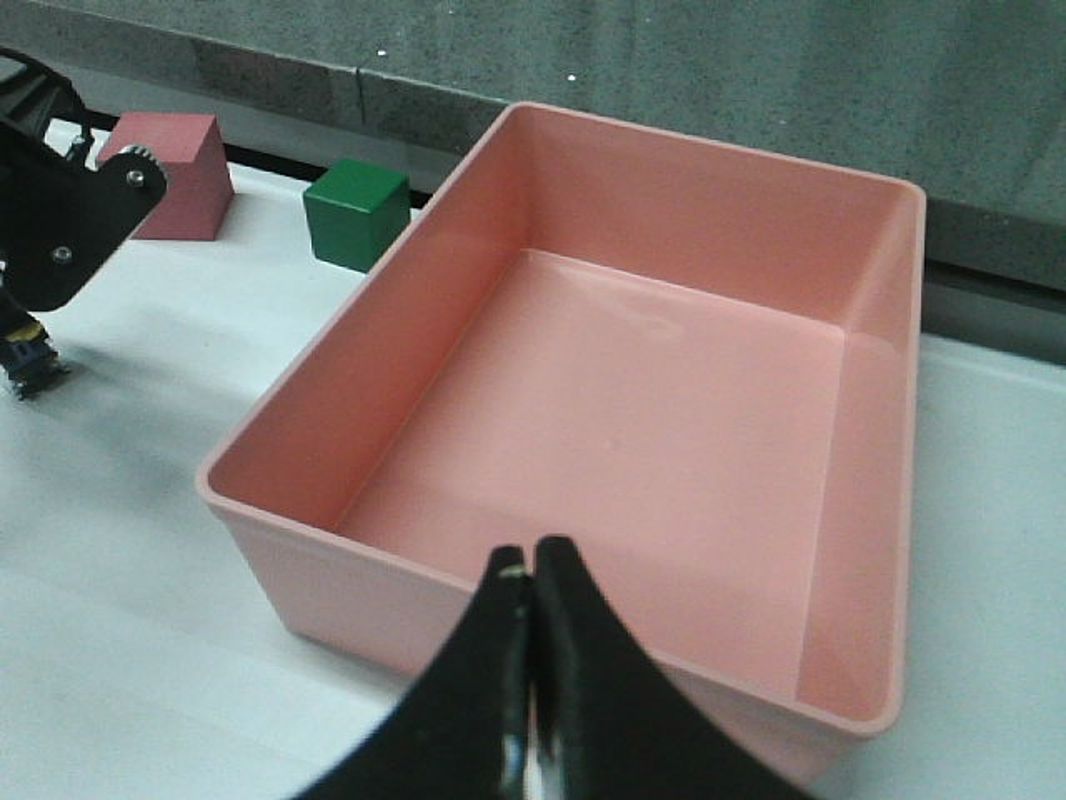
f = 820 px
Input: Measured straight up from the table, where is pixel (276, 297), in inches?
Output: 0.0 inches
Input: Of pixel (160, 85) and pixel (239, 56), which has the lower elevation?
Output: pixel (160, 85)
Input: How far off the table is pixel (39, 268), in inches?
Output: 5.5 inches
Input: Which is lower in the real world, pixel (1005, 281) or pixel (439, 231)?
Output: pixel (1005, 281)
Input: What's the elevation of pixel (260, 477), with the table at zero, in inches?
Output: 3.0 inches
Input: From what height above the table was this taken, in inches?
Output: 13.2 inches
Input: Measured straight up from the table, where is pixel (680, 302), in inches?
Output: 0.0 inches
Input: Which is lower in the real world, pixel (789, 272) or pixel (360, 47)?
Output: pixel (789, 272)
